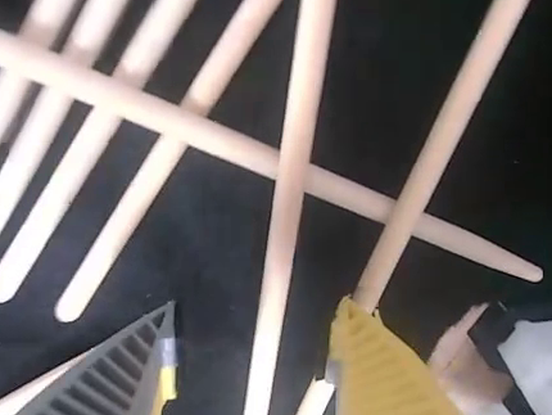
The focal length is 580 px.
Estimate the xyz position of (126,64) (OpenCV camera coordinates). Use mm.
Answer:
(-30, -29, 119)

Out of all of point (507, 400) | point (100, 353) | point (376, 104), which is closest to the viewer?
point (100, 353)

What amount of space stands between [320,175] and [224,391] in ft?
0.21

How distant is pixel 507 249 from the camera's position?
0.475 ft

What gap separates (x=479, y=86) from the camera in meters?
0.13

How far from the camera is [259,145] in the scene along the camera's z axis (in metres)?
0.13

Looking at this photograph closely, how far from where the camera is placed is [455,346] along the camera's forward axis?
157mm

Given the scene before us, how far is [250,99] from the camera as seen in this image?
126 mm

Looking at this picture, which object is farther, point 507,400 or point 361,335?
point 507,400

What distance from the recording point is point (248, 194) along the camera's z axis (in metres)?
0.13

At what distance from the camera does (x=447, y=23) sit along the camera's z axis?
12.3 centimetres

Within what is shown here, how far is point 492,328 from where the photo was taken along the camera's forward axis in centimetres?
15.4

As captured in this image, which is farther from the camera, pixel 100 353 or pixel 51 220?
pixel 51 220

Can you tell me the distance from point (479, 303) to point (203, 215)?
2.93 inches

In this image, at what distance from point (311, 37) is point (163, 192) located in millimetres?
46

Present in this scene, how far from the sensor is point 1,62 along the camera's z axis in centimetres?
11.5

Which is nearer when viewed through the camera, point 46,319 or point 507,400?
point 46,319

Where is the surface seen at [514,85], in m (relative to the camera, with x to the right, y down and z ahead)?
(0.050, -0.026, 0.129)

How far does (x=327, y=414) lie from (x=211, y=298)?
0.05 meters

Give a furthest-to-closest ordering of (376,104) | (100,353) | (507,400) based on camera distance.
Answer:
1. (507,400)
2. (376,104)
3. (100,353)

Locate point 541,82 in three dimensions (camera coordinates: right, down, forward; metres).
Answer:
(0.056, -0.026, 0.129)

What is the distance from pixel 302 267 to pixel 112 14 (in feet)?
0.23
